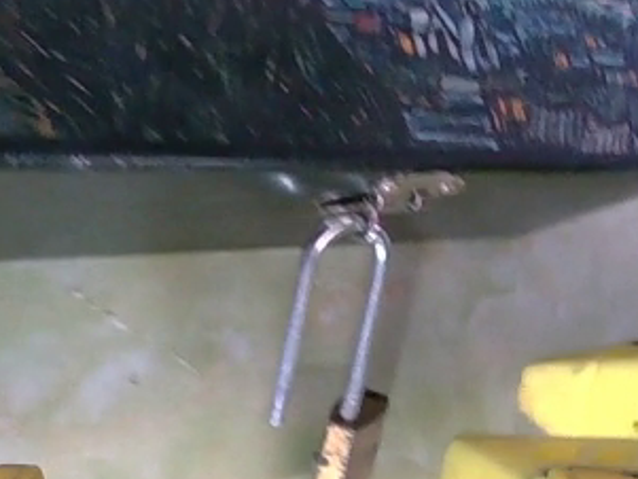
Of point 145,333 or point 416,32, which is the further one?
point 145,333

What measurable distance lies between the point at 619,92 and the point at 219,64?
112 millimetres

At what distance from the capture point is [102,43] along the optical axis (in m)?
0.14

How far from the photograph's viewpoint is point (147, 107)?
0.461ft

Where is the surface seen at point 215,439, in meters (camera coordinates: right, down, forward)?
(-0.028, 0.053, 0.224)

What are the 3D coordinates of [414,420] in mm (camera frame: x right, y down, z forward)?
(29, 55, 260)

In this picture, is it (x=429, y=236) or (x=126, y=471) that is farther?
(x=429, y=236)

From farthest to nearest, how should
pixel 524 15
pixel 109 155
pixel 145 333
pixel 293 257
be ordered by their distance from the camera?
pixel 293 257 > pixel 145 333 > pixel 524 15 > pixel 109 155

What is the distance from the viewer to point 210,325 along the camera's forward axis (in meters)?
0.23

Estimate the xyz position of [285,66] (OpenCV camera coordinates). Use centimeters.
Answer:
(-0.7, -3.3, 15.8)

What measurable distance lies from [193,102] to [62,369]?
0.306 feet

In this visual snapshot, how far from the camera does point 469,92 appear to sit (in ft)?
0.60

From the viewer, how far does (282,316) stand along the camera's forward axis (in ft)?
0.80

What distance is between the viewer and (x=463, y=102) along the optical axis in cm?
18.1

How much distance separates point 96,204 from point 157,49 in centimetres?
3.4

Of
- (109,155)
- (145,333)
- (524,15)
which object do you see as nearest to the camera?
(109,155)

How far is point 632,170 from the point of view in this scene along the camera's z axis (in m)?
0.21

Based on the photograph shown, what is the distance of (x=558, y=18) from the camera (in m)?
0.20

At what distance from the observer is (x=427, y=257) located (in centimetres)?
27.7

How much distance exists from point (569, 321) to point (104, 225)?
0.19 meters

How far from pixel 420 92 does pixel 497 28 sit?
32mm

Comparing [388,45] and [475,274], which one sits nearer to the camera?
[388,45]

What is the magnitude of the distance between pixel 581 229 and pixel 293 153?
19.8 centimetres
